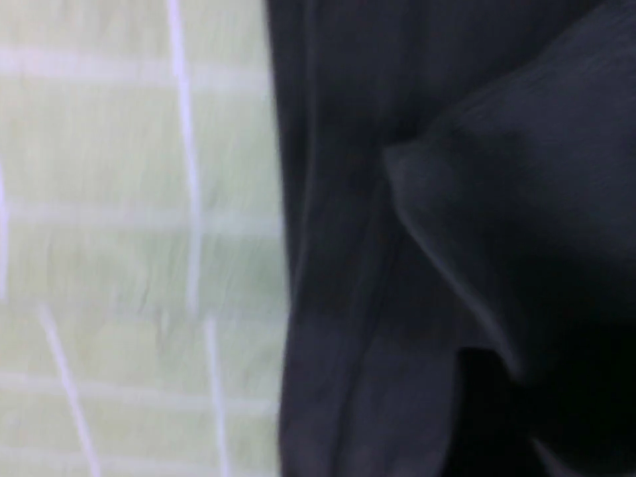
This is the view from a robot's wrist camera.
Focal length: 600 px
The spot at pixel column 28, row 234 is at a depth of 16.0 centimeters.
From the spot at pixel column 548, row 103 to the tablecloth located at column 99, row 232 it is 11.1 centimeters.
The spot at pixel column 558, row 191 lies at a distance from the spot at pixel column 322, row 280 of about 6.0 centimeters.
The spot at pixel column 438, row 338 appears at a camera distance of 15.2 centimeters.
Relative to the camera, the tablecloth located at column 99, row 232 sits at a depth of 15.6 centimeters.
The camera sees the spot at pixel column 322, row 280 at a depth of 14.9 centimeters.
